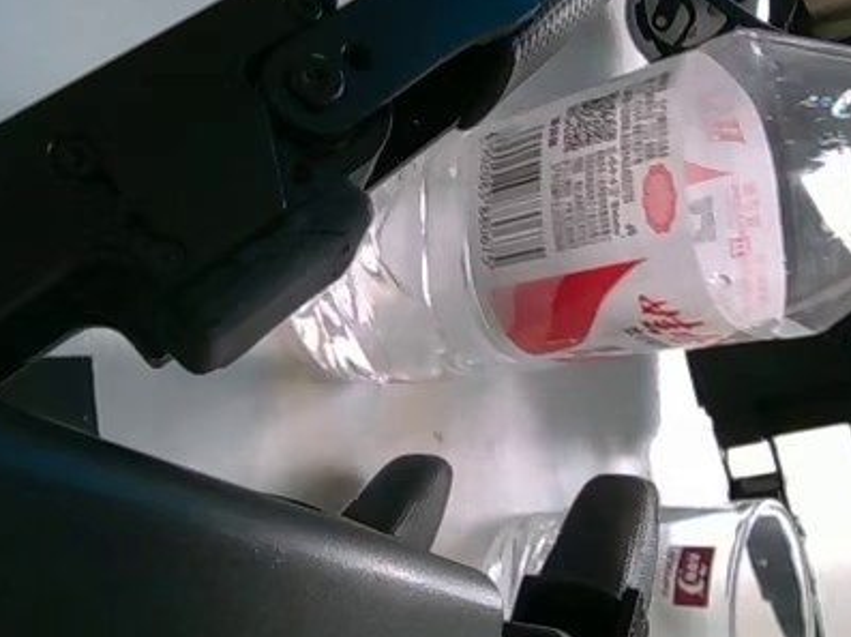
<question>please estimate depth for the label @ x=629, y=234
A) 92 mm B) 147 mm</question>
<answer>B</answer>
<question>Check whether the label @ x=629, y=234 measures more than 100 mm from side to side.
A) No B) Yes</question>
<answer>A</answer>
